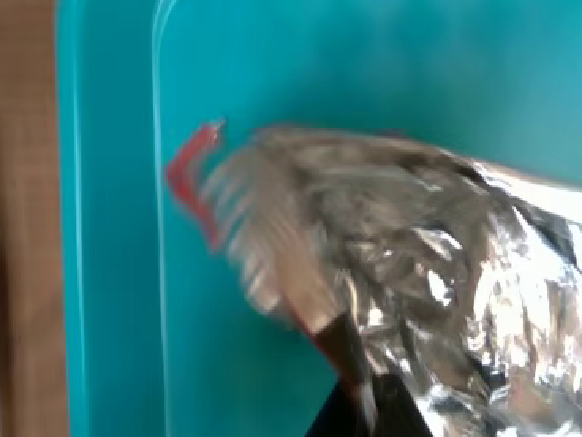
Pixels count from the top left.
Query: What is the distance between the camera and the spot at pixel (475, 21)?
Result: Around 0.111 metres.
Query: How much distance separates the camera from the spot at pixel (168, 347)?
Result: Around 0.136 metres.
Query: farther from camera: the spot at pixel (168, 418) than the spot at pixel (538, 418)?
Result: Yes.
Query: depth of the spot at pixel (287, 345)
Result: Around 0.127 metres.
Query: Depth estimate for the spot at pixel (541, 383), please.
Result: Around 0.098 metres.
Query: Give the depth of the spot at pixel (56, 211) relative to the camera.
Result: Around 0.147 metres.
